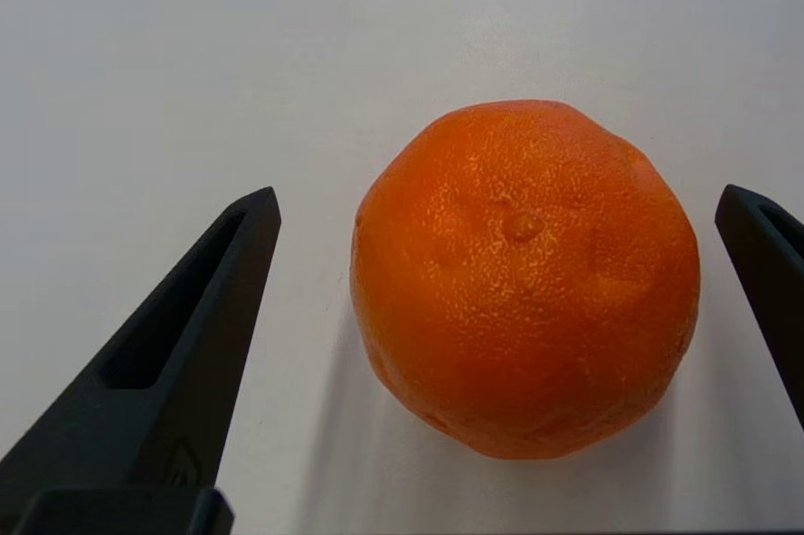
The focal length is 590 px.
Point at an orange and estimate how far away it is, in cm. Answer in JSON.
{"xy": [523, 274], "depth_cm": 9.6}
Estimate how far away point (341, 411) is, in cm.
16.2
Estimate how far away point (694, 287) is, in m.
0.109
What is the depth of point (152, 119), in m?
0.209
